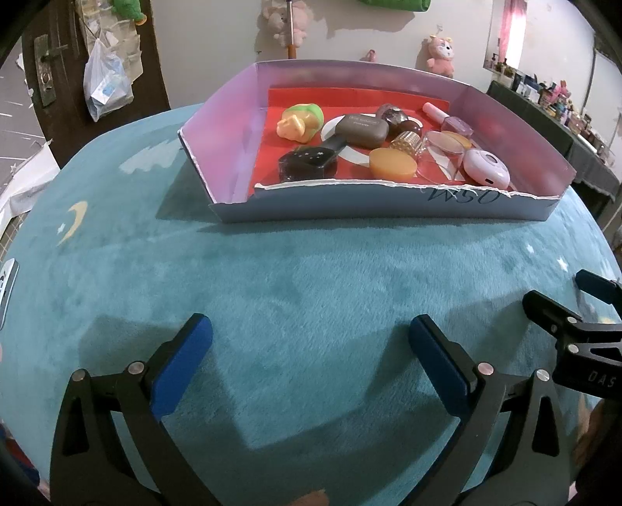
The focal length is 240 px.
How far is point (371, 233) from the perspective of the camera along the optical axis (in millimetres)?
145

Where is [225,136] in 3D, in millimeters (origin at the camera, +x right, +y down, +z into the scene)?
(-60, -81, 154)

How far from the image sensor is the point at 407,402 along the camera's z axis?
85 millimetres

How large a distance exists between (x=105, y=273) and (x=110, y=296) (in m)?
0.023

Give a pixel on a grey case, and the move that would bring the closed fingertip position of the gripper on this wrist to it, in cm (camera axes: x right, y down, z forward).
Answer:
[362, 130], offset (4.9, -14.2, 6.8)

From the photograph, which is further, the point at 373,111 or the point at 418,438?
the point at 373,111

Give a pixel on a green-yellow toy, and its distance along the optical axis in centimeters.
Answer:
[299,121], 18.8 centimeters

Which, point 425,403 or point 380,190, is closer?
point 425,403

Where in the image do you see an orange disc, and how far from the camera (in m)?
(393, 166), 0.157 m

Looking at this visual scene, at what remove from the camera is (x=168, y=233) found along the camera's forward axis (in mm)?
147

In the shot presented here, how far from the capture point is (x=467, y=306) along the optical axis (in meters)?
0.112

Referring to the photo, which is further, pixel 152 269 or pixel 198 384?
pixel 152 269

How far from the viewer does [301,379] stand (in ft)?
0.310

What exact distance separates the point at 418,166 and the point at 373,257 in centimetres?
11.6

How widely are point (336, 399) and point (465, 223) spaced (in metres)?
0.147

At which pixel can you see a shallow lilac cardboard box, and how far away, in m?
[389,202], 0.131 m

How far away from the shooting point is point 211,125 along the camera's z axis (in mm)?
130

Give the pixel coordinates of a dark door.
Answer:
(50, 78)

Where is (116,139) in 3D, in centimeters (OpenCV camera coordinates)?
(-33.2, -18.8, 28.3)

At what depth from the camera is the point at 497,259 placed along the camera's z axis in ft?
0.430

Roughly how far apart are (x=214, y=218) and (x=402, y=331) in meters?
0.134

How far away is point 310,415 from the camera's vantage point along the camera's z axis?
8.4 centimetres

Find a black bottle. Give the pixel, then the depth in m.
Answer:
[307,164], 0.147 m
